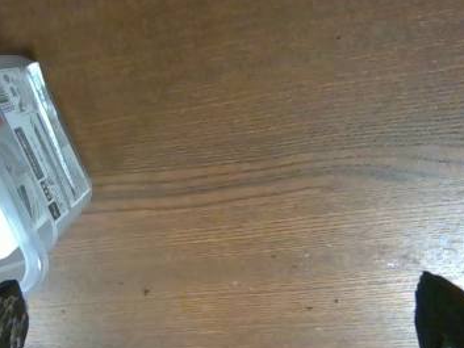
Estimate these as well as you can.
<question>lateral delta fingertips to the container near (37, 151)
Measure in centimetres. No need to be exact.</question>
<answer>left by 10</answer>
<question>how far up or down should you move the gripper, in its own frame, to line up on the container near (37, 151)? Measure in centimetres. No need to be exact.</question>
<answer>down by 3</answer>
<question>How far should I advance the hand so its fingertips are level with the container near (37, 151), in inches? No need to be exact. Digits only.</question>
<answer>6</answer>
